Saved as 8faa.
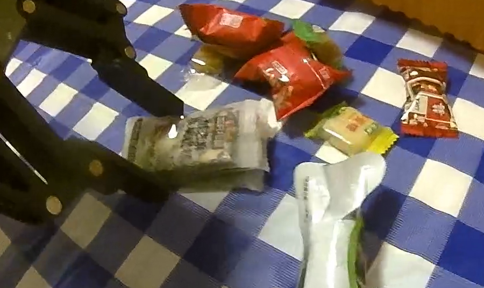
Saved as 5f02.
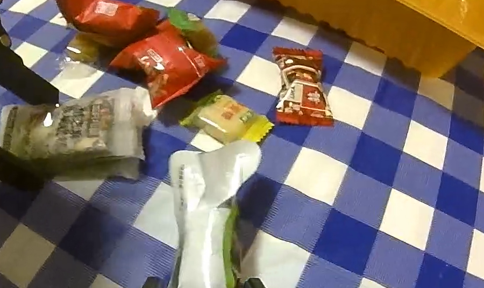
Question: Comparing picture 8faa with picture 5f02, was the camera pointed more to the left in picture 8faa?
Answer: yes

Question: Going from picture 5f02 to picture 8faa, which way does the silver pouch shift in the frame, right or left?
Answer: right

